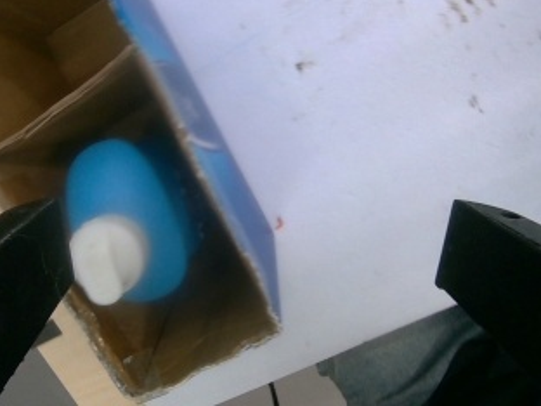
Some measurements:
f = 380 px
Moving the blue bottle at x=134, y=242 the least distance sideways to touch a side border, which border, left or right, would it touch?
left
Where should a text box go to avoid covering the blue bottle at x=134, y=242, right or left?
right
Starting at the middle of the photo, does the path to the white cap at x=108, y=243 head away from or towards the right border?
away from
